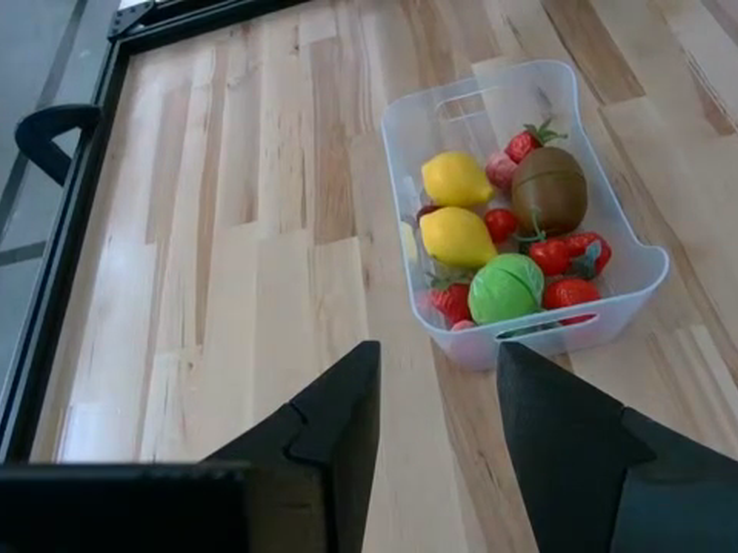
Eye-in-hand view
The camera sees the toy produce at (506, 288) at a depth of 30 cm.
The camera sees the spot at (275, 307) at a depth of 40 cm.
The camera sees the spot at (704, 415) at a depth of 27 cm.
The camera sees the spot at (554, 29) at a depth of 47 cm.
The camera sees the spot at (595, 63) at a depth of 43 cm.
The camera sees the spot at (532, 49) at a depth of 46 cm.
